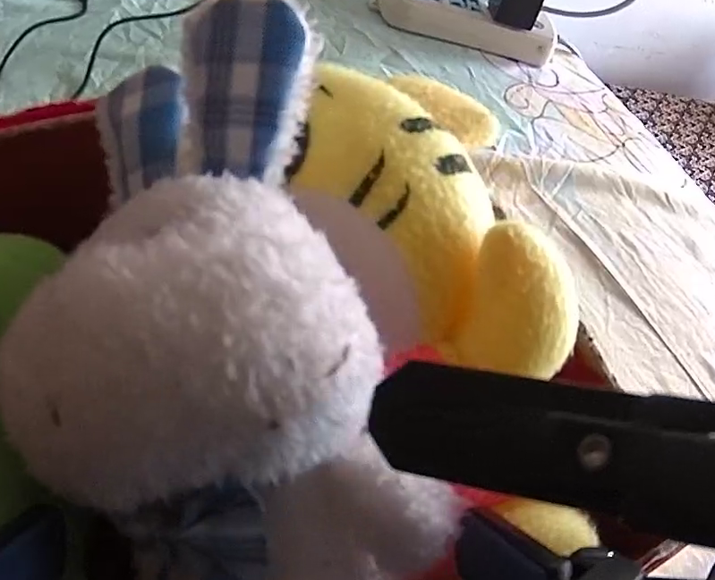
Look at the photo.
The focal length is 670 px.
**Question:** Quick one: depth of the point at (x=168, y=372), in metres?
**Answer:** ~0.101 m.

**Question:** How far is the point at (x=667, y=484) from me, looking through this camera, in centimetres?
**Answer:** ~7.5 cm.

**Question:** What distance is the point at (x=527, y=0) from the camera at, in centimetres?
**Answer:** ~53.9 cm.

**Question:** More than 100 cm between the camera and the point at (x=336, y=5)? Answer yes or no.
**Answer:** No.

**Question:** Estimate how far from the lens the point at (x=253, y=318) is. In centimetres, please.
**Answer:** ~10.5 cm.

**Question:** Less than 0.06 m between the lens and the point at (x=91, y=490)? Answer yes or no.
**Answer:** No.

